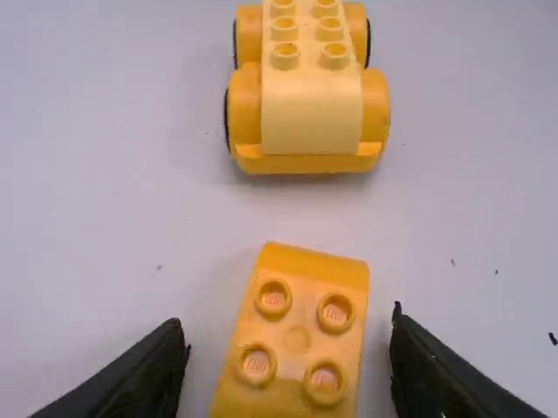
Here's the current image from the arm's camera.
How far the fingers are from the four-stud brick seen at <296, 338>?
About 1.4 centimeters.
